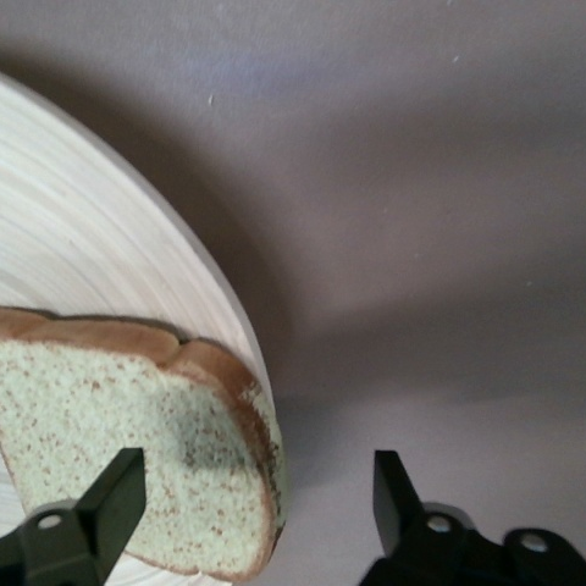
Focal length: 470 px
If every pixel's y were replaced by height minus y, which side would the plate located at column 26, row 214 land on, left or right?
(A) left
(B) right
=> (A)
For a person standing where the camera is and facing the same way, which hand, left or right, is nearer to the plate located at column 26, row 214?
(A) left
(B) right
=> (A)
